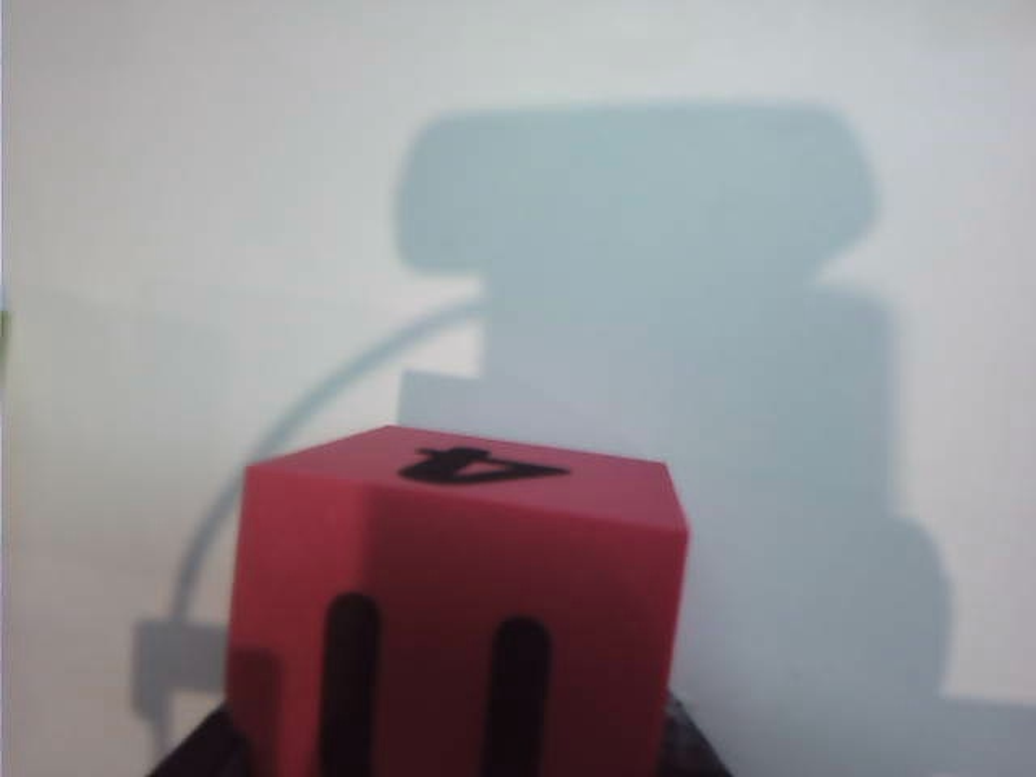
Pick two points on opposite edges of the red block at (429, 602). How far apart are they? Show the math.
Physical size ≈ 4.9 cm
Endpoints: (233, 602), (677, 602)
Apparent size = 677 - 233 = 444 px
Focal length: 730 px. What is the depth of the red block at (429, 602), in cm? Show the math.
Depth = focal length * physical size / apparent size = 730 * 4.9 / 444 = 8.1 cm
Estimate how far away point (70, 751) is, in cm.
15.3
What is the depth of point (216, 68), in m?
0.145
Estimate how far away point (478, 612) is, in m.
0.079
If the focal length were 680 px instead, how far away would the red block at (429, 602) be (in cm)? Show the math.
Depth = focal length * physical size / apparent size = 680 * 4.9 / 444 = 7.5 cm
